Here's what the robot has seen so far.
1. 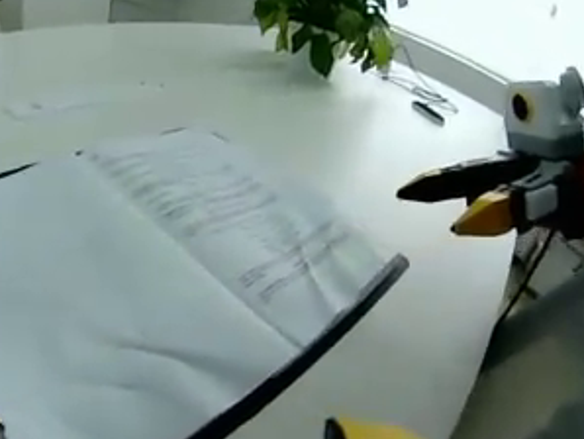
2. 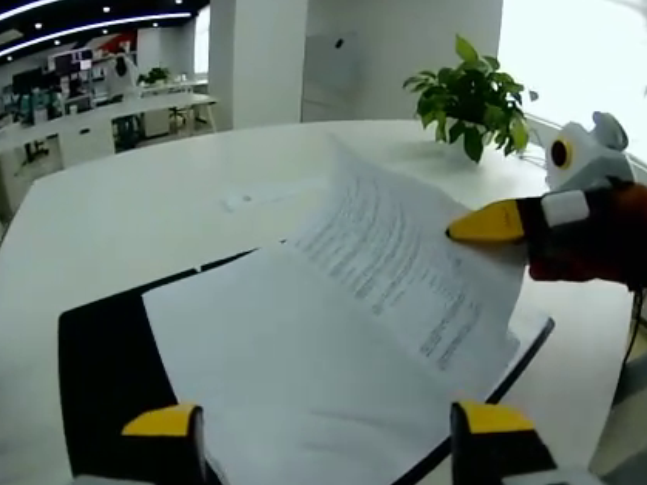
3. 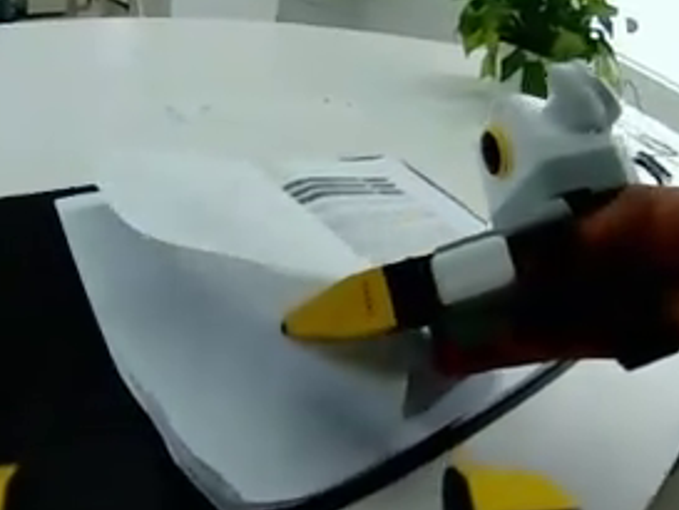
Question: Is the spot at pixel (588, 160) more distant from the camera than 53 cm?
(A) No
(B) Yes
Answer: A

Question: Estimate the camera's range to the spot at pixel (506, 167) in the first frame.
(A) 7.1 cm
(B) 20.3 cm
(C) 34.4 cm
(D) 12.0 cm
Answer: C

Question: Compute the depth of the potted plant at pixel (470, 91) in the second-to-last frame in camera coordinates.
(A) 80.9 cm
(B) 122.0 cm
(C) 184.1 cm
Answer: A

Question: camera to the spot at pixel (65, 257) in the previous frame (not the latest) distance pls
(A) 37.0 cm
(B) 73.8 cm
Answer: A

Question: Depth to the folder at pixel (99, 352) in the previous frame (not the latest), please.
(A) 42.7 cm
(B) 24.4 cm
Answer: B

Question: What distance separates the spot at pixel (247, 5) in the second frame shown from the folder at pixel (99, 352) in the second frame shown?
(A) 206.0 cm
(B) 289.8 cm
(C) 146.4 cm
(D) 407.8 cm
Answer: B

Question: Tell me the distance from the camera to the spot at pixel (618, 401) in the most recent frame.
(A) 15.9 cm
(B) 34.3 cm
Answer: B

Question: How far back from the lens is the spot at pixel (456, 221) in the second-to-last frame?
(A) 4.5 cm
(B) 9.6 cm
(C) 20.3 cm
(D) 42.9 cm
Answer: C

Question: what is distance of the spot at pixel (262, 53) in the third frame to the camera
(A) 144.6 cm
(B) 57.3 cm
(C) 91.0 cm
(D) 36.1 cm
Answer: C

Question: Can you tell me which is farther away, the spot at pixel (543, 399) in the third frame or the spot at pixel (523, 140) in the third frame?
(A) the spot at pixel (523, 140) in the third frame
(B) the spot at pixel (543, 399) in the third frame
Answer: B

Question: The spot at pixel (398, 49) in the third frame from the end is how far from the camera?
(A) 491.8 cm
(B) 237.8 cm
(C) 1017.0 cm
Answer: B

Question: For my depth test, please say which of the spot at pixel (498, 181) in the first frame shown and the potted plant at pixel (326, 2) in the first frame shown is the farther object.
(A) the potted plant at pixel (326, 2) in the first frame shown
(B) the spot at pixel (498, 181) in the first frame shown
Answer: A

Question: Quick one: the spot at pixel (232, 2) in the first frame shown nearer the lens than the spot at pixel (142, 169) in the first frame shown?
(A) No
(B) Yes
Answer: A

